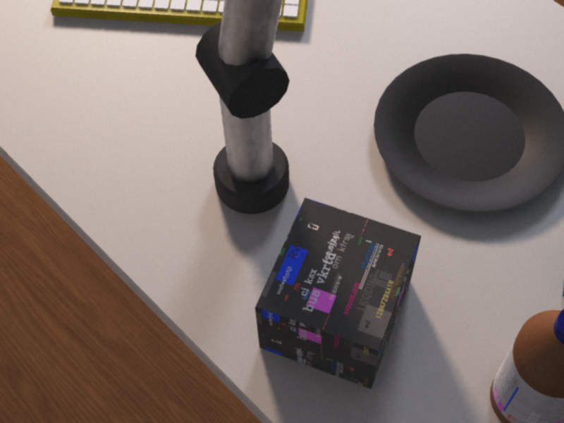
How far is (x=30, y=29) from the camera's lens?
1.041 metres

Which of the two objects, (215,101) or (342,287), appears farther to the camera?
(215,101)

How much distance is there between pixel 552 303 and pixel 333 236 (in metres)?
0.234

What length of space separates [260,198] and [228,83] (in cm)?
17.4

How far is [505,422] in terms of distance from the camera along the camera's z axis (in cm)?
78.6

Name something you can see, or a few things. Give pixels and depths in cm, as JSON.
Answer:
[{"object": "box", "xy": [336, 292], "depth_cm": 75.8}]

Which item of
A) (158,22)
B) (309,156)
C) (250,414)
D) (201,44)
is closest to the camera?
(201,44)

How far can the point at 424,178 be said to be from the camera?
2.989ft

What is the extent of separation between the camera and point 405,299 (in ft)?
2.804

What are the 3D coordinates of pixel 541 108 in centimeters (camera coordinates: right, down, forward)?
(28.1, -11.1, 95.2)

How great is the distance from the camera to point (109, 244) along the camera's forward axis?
892 mm

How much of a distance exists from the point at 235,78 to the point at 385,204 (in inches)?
10.00

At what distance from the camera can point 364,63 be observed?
100.5 centimetres

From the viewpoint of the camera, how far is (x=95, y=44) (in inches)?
40.48

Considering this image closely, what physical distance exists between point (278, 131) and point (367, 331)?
299mm

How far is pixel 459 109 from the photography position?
96.4 centimetres

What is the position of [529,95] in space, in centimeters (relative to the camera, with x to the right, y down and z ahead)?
(27.0, -12.7, 96.2)

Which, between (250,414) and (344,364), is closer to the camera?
(344,364)
